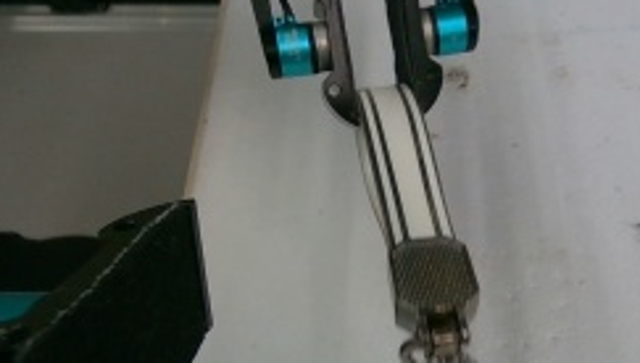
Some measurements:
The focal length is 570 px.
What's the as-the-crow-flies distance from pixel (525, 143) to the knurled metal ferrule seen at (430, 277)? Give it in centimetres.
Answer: 23.9
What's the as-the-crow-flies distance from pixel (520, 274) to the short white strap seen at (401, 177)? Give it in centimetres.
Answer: 17.6
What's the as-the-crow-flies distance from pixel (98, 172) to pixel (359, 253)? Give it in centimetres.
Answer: 93.3
